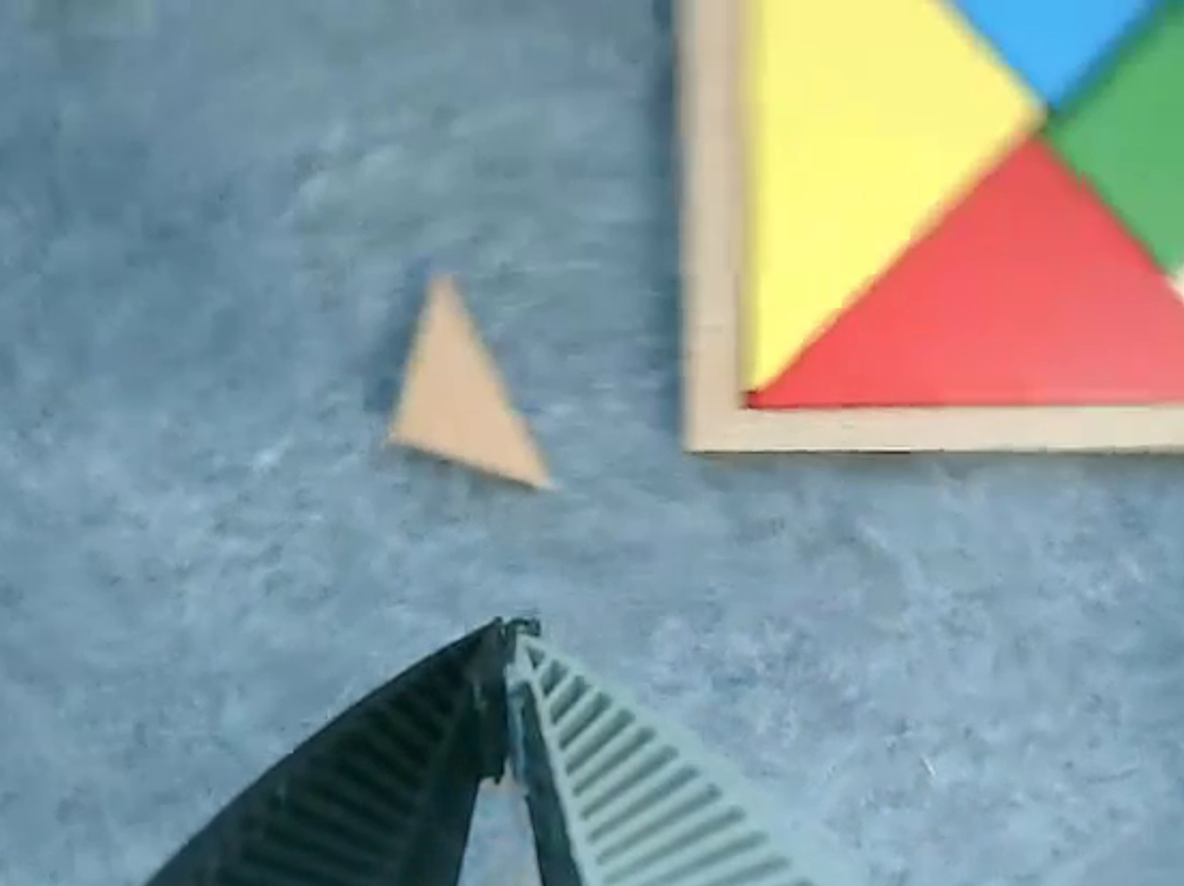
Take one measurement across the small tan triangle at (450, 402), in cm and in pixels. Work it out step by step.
True size ≈ 2.6 cm
Opposite edges: (391, 433), (500, 378)
Size in the image = sqrt((500 - 391)^2 + (433 - 378)^2) = 122 px
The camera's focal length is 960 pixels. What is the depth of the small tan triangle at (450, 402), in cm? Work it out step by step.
Depth = focal length * true size / size in the image = 960 * 2.6 / 122 = 20.5 cm
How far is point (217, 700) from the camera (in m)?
0.23
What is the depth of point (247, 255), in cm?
19.4
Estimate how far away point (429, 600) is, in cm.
21.5
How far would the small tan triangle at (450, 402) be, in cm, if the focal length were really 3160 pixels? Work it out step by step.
Depth = focal length * true size / size in the image = 3160 * 2.6 / 122 = 67.3 cm
